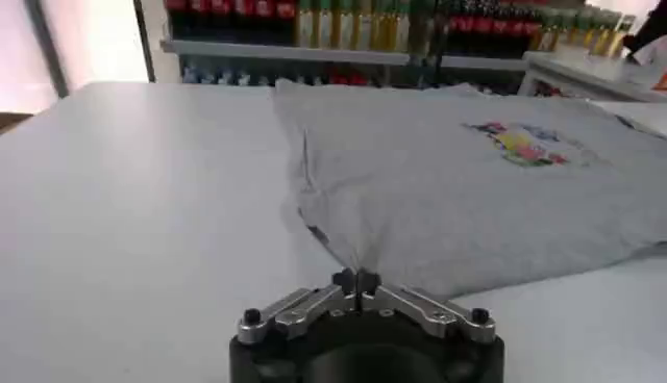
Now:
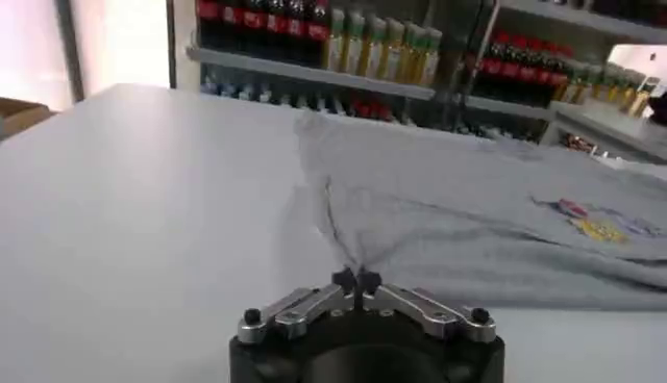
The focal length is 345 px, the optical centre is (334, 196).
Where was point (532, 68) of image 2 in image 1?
[504, 20]
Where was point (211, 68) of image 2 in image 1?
[189, 59]
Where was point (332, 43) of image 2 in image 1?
[303, 19]
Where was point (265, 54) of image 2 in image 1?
[237, 38]
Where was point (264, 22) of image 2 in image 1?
[232, 6]
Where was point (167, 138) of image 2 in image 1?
[132, 128]
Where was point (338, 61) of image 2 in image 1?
[310, 37]
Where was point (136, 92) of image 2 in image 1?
[103, 89]
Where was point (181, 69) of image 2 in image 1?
[159, 62]
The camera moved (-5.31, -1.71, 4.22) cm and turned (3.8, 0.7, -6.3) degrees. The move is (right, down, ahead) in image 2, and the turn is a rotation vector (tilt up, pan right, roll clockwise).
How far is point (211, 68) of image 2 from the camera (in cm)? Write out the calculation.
Match in image 1: (189, 59)
Lens distortion: small
With the camera's turn undone = (189, 59) rotated by (-3.8, -0.7, 6.3) degrees = (202, 69)
Disparity in x = 202 − 211 = -9 px, too small to triangulate
Depth by eye ≈ 124.3 cm
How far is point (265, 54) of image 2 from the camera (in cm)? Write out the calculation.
Match in image 1: (237, 38)
Lens distortion: small
With the camera's turn undone = (237, 38) rotated by (-3.8, -0.7, 6.3) degrees = (252, 55)
Disparity in x = 252 − 265 = -13 px
Pixels from centre = 252 − 334 = -82 px
Depth = (focal length × move right − pixels from centre × move ahead) / disparity = (345 × (-5.31) − (-82) × 4.22) / (-13) = (-1831.95 − (-346.04)) / (-13) = -1485.91 / (-13) = 114.3 cm
